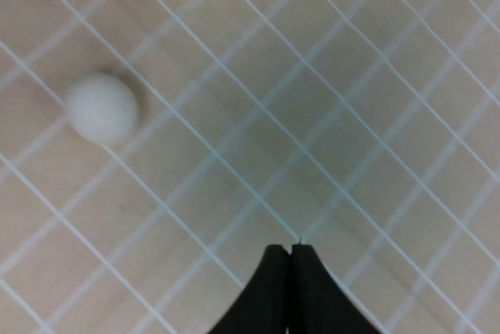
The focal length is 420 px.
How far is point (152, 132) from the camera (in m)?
0.277
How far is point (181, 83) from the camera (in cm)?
28.6
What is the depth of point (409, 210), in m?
0.308
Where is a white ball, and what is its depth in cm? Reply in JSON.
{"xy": [103, 105], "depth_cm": 24.0}
